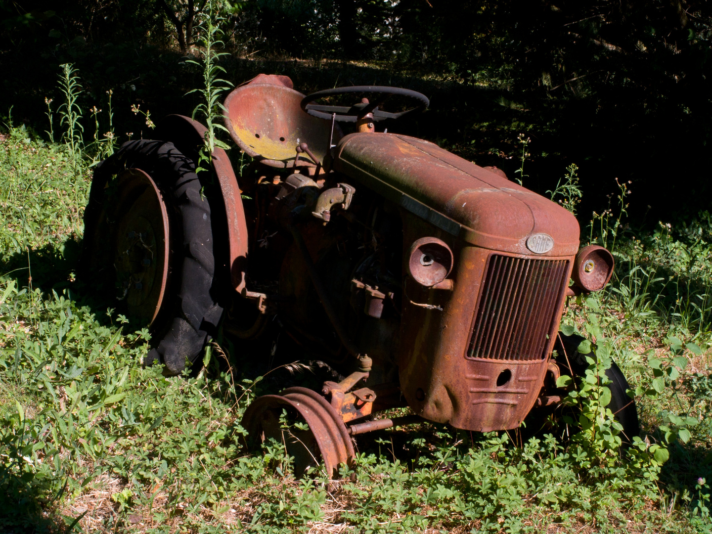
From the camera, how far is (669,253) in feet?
20.0

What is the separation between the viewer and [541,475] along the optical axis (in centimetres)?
278

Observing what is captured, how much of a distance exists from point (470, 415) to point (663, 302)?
10.7ft

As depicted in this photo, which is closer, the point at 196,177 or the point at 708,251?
the point at 196,177

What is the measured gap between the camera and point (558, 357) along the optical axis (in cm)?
303

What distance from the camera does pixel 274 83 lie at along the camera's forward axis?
14.5ft

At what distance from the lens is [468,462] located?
2842mm

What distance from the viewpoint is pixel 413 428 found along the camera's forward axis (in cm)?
330

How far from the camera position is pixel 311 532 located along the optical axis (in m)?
2.46

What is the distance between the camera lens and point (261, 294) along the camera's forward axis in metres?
3.25

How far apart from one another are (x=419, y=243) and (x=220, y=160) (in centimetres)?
167

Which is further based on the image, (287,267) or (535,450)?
(287,267)

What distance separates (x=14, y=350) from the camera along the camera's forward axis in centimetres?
332

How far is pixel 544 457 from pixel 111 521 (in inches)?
78.3

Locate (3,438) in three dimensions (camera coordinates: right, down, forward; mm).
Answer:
(-1457, 710, 2525)

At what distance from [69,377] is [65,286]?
1221 millimetres

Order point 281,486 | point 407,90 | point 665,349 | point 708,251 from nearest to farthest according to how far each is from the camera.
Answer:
point 281,486
point 407,90
point 665,349
point 708,251

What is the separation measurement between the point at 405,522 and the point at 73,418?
1.59m

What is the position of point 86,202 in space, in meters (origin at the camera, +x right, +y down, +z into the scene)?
(-2.46, -0.59, 5.59)

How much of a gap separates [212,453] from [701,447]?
2549mm

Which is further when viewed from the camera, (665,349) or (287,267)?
(665,349)

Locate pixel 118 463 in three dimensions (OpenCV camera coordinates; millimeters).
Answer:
(-1025, 848, 2650)

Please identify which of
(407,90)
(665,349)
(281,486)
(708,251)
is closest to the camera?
(281,486)
